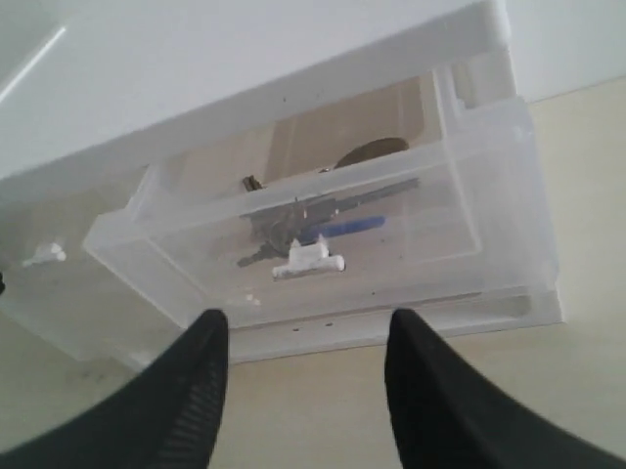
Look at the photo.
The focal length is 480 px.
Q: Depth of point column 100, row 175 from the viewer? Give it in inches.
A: 9.1in
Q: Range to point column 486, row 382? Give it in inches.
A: 3.3in
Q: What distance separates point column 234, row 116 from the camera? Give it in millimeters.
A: 197mm
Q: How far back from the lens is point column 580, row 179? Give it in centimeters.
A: 38.5cm
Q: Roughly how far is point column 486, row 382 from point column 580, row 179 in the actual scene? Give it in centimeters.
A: 35.6cm
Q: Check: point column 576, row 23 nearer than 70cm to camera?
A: Yes
